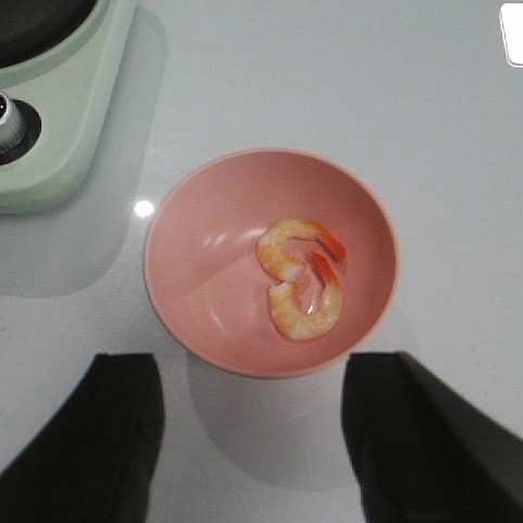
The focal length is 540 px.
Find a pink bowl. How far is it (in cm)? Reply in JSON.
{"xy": [207, 283], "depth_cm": 32.9}
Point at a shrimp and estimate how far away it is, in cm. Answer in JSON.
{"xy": [300, 326], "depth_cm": 31.2}
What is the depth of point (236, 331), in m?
0.319
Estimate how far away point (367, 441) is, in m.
0.097
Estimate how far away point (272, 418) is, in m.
0.304
